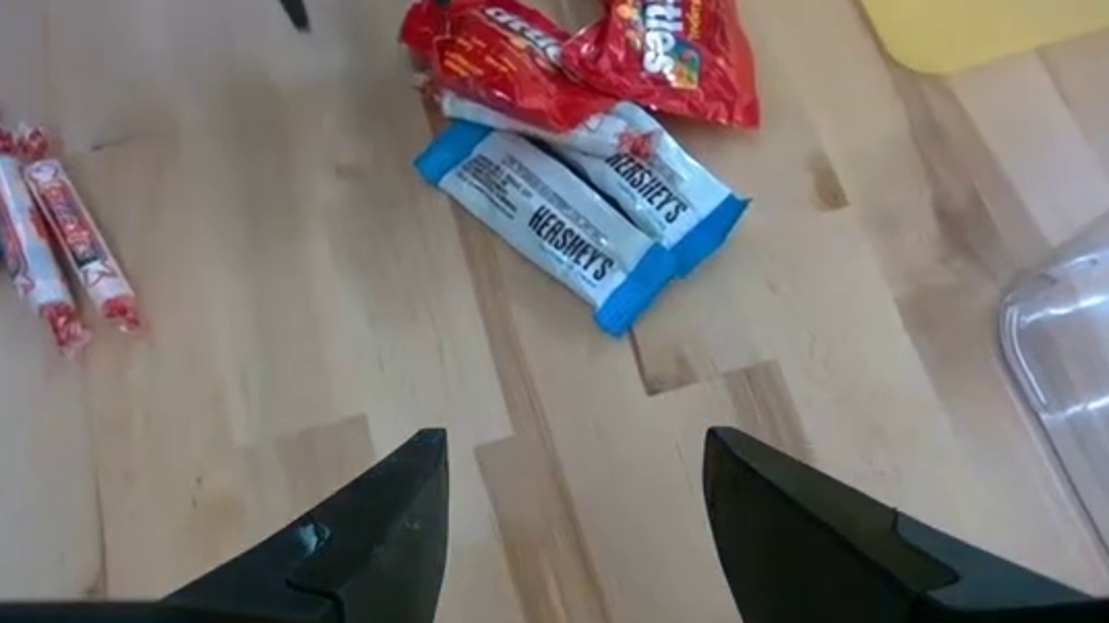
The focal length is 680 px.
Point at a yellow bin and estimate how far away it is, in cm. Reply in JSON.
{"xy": [954, 23], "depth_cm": 24.5}
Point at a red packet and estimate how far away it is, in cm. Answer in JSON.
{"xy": [661, 54], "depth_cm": 22.7}
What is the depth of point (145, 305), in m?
0.226
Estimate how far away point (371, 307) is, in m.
0.223
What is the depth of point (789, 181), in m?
0.231
